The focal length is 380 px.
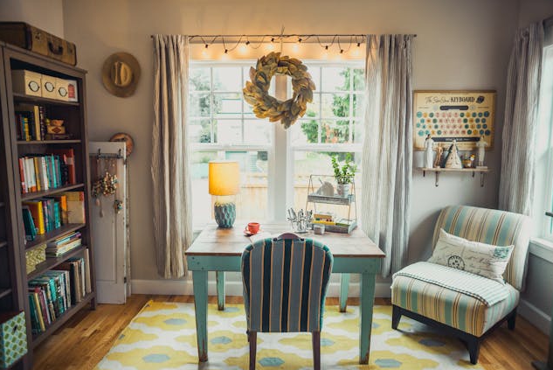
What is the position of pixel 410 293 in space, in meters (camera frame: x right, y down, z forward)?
(0.94, 0.76, 2.69)

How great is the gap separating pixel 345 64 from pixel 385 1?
588 millimetres

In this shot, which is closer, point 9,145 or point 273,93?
point 9,145

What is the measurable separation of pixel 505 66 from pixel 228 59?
234 centimetres

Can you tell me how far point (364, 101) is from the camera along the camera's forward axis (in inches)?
127

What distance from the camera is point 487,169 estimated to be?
10.4ft

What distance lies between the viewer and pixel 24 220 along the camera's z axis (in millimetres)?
2538

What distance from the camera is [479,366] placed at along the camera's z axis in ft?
7.96

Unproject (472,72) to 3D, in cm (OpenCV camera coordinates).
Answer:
(166, -95, 323)

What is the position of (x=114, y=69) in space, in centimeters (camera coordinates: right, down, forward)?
(-138, -99, 328)

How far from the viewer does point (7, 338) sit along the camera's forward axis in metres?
2.15

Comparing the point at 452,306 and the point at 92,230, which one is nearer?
the point at 452,306

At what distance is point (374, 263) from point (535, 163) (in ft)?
5.44

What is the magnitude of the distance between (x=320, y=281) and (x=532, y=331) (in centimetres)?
196

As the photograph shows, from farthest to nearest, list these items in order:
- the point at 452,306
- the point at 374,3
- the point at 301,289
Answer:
the point at 374,3 → the point at 452,306 → the point at 301,289

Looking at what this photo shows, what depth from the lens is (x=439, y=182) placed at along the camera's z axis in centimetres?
335

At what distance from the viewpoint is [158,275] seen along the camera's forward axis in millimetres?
3527

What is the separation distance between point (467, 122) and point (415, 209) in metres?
0.86

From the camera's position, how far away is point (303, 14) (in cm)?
322

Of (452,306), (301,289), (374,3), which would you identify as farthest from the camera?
(374,3)

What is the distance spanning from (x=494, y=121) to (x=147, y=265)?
3.32 m

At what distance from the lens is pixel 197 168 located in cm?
354

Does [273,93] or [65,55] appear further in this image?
[273,93]
